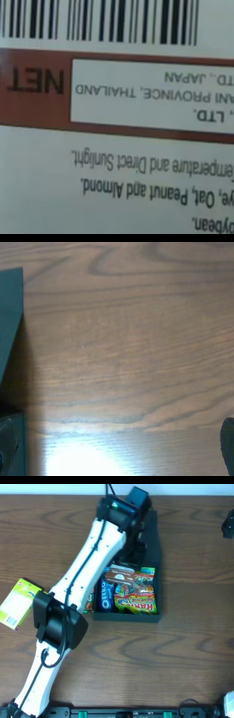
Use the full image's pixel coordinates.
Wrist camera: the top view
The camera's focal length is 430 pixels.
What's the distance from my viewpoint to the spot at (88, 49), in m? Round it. about 0.06 meters
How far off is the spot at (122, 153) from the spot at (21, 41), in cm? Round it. about 2 centimeters
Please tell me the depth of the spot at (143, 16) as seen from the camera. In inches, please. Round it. about 2 inches
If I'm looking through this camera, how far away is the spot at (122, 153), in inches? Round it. about 2 inches
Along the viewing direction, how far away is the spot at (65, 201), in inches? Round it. about 2 inches
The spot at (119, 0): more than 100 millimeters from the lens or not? no
